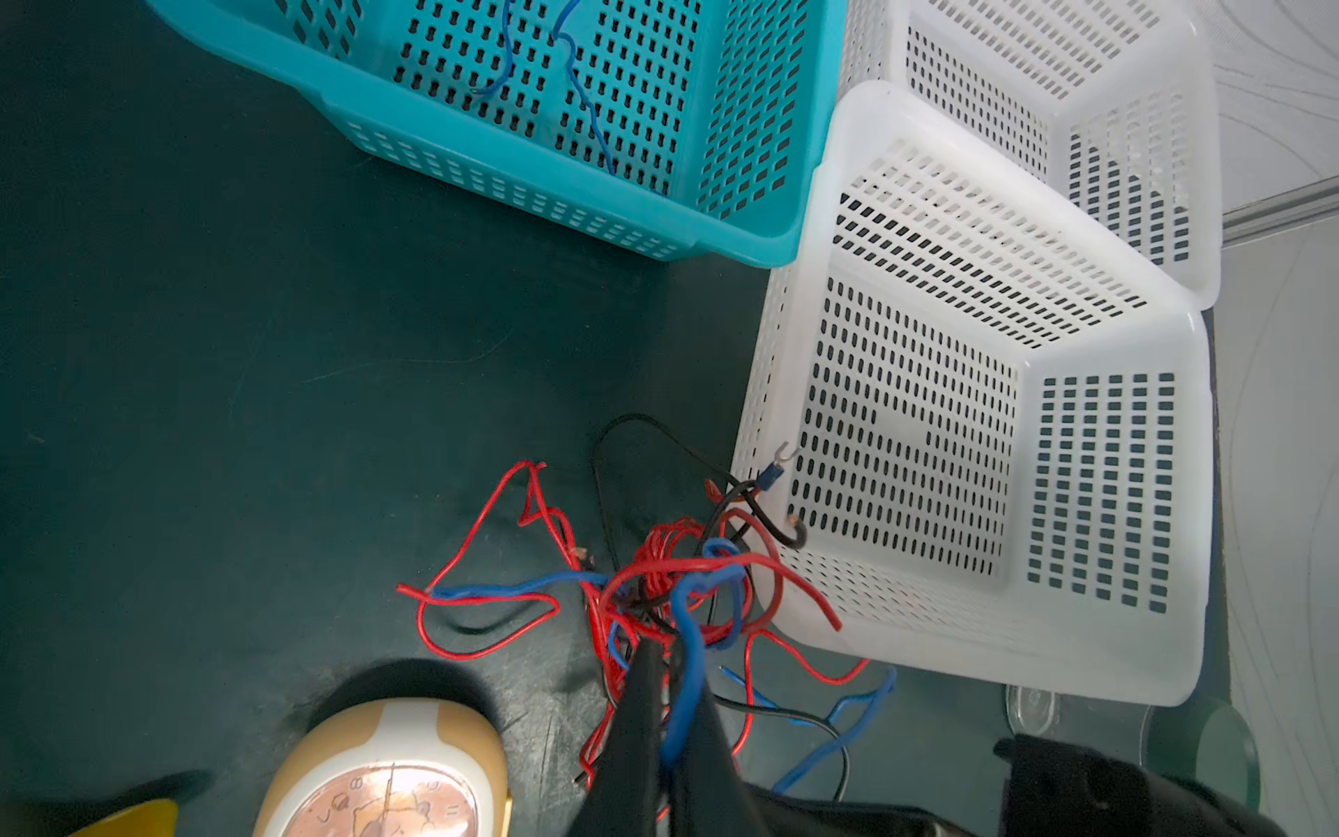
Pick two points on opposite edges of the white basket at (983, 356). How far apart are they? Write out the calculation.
Actual size ~ 26.5 cm
Edge pixels: (946, 671), (1037, 181)
Size in pixels = sqrt((1037 - 946)**2 + (671 - 181)**2) = 498 px
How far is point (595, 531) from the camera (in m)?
0.276
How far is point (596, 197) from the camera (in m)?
0.187
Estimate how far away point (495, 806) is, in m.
0.214
